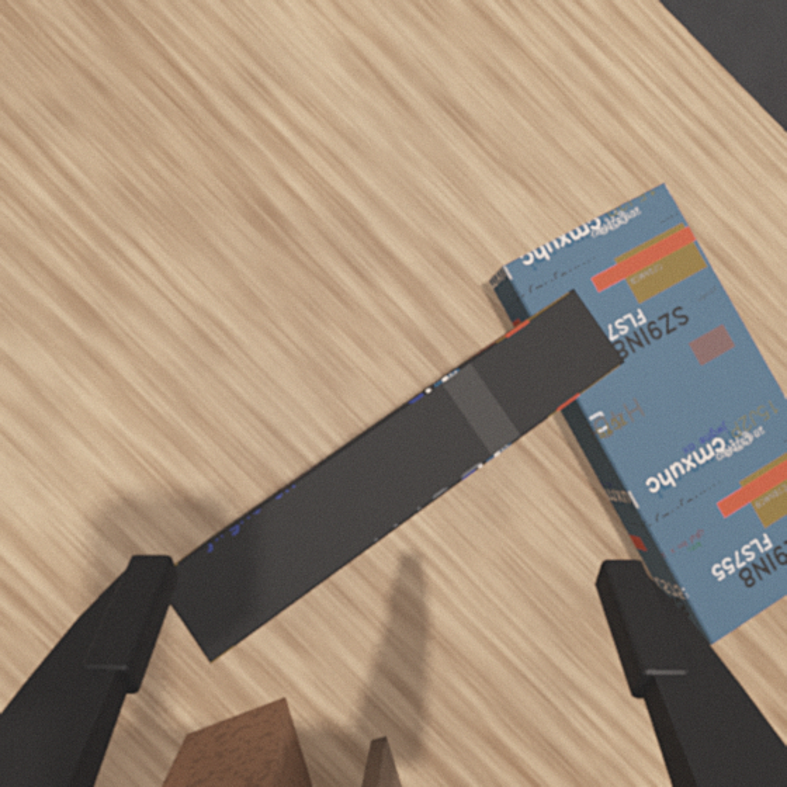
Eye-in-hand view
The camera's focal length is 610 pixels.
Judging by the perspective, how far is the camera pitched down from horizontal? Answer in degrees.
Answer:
81
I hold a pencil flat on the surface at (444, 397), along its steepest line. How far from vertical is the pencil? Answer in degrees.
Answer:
90
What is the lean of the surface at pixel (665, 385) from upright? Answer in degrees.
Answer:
90
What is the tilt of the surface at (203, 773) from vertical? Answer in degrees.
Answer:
0
